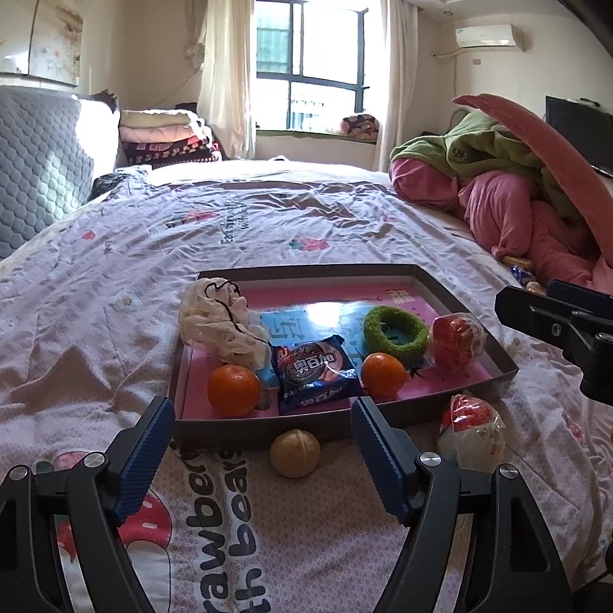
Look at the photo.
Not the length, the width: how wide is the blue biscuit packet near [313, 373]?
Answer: ~5.9 centimeters
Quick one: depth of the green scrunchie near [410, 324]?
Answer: ~27.9 centimeters
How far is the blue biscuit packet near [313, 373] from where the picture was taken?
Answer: ~21.5 centimeters
